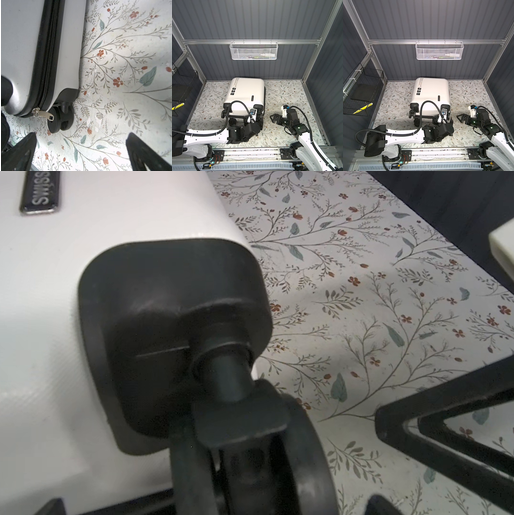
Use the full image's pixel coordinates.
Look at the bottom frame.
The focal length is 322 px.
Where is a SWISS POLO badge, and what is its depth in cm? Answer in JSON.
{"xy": [41, 180], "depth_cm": 13.8}
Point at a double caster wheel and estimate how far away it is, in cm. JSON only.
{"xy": [251, 480], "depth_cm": 10.3}
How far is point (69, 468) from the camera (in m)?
0.116
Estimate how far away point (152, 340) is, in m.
0.112
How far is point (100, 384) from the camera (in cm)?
10.3
